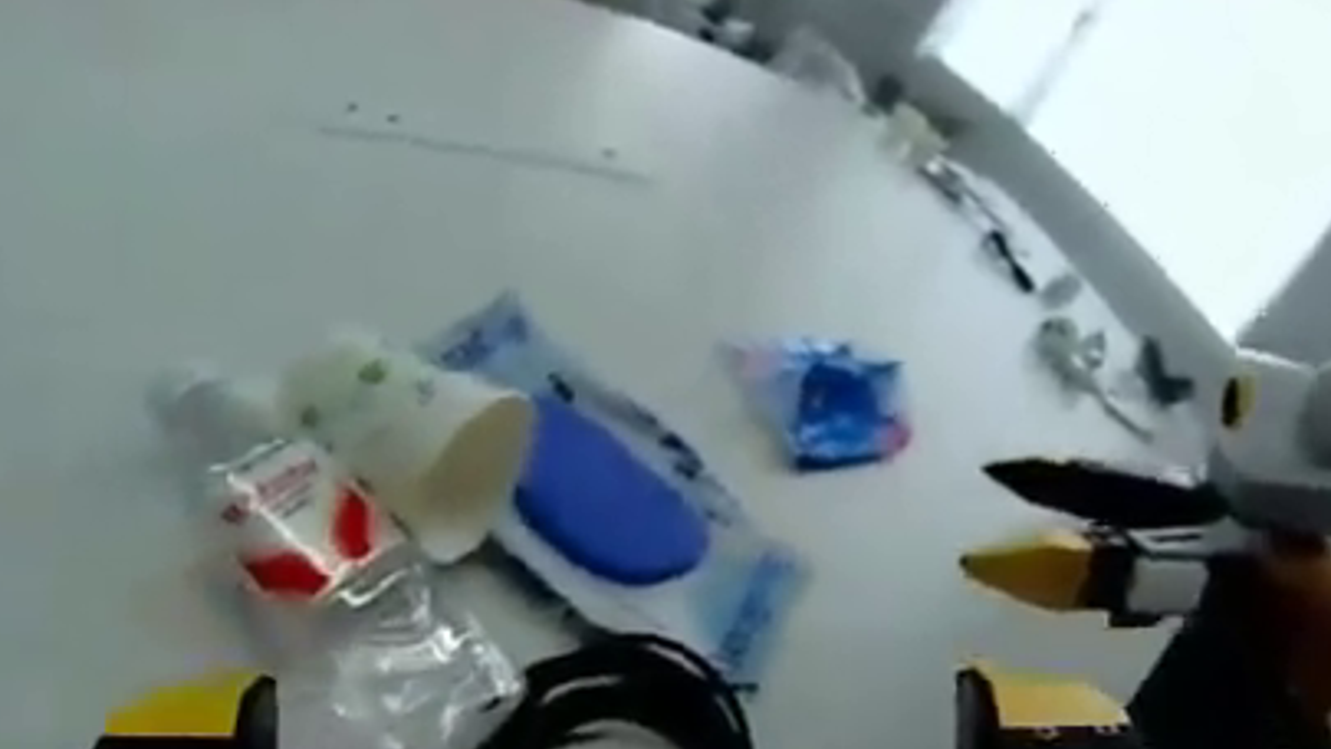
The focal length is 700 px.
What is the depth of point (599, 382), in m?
0.37
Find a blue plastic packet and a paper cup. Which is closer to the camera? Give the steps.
Blue plastic packet: at (829, 399), depth ≈ 45.6 cm
Paper cup: at (435, 438), depth ≈ 22.3 cm
Depths: 22.3 < 45.6
Closer: paper cup
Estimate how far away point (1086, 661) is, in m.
0.41
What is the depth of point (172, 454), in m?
0.24
